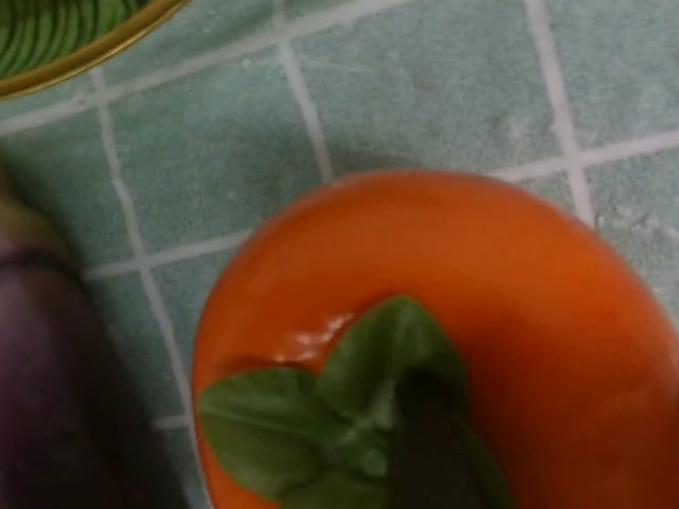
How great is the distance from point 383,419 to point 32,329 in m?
0.094

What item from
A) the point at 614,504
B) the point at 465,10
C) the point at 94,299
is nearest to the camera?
the point at 614,504

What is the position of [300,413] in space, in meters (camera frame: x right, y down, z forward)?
(-0.005, 0.022, 0.113)

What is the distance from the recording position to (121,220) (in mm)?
179

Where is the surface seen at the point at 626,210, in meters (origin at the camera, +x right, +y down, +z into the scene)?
(0.052, -0.008, 0.152)

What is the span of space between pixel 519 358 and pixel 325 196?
1.41 inches

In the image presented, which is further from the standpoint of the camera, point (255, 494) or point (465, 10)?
point (465, 10)

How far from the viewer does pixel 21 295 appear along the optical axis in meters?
0.171

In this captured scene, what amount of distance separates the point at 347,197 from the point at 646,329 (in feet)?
0.142

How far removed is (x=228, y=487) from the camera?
0.119m

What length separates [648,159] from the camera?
150 mm

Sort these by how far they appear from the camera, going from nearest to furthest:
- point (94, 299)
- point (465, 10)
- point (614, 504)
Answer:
point (614, 504) < point (465, 10) < point (94, 299)

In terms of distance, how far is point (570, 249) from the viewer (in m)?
0.112

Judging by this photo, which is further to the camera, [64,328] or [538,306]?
[64,328]

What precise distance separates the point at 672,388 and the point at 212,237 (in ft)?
0.322

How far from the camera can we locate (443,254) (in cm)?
11.1

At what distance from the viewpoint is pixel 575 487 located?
0.348 feet

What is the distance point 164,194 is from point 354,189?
6.9 cm

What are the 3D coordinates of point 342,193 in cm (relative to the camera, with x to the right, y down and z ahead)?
(0.0, -0.9, 11.9)

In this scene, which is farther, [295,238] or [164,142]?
[164,142]

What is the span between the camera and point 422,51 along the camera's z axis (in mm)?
156

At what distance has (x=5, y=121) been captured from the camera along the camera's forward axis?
0.593 feet
